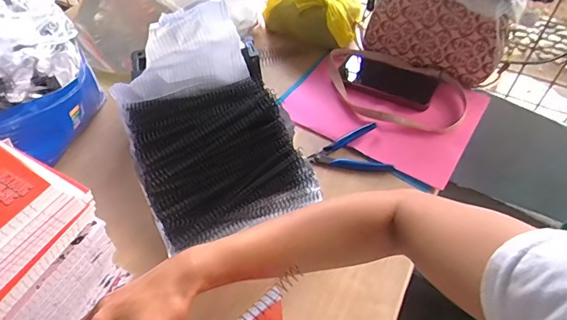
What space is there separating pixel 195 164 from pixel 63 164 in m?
0.217

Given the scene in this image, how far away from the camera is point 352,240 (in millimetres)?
386

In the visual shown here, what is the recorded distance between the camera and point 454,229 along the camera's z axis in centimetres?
35.7

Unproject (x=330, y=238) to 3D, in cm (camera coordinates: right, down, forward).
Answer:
(4.3, 7.1, 38.6)

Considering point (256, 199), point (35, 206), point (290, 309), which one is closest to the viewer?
point (35, 206)

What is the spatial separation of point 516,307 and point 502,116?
718 millimetres

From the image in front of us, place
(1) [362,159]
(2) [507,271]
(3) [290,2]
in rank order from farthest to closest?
(3) [290,2]
(1) [362,159]
(2) [507,271]

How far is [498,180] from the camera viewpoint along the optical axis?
3.297ft

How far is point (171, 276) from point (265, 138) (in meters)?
0.279

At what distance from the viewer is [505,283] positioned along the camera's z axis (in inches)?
10.45

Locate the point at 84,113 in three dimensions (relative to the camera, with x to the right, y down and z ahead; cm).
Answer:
(-30.4, -7.0, 61.5)

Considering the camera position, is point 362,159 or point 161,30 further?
point 362,159

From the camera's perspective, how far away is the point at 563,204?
0.943 metres

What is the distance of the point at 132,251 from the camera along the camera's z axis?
560mm

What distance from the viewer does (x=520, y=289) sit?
25.5cm

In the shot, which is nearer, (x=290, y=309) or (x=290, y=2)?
(x=290, y=309)

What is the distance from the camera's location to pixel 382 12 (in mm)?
702

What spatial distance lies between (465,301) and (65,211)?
0.322 meters

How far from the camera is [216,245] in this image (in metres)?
0.371

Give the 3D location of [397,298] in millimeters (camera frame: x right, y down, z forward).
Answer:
(129, 157, 486)

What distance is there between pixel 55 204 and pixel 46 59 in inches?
10.11

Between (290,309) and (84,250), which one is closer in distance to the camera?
(84,250)

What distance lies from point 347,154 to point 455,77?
0.271 m
